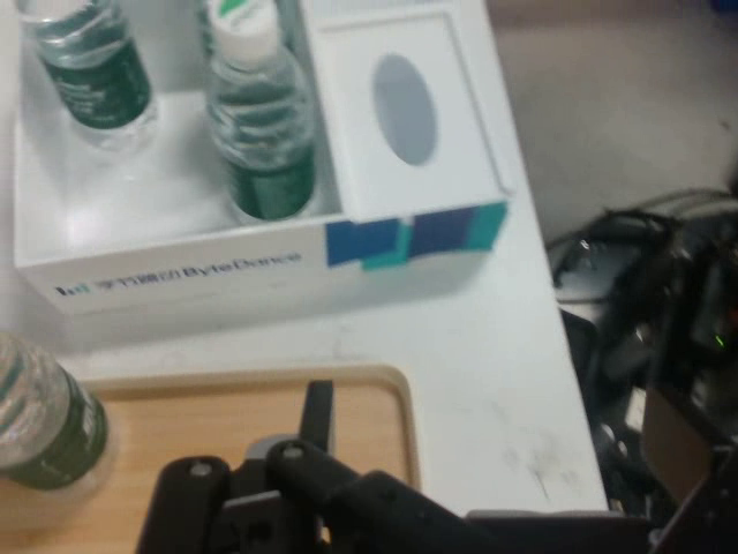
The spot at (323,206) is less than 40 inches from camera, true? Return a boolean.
True

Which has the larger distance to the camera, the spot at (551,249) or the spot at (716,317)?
The spot at (551,249)

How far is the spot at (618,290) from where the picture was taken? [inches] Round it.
35 inches

